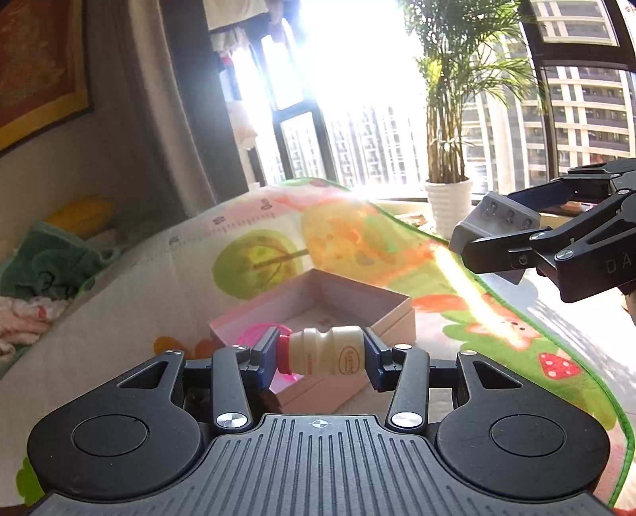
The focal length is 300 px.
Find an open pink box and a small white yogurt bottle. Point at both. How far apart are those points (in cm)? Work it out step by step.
Open pink box: at (392, 317), depth ≈ 31.9 cm
Small white yogurt bottle: at (326, 351), depth ≈ 12.6 cm
Offset in the image plane ≈ 8.1 cm
Depth offset = 31.9 - 12.6 = 19.3 cm
Distance = √(offset in the image plane² + depth offset²) = √(8.1² + 19.3²) = 20.9 cm
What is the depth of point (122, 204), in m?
0.894
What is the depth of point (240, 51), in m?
2.649
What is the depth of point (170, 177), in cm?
72.5
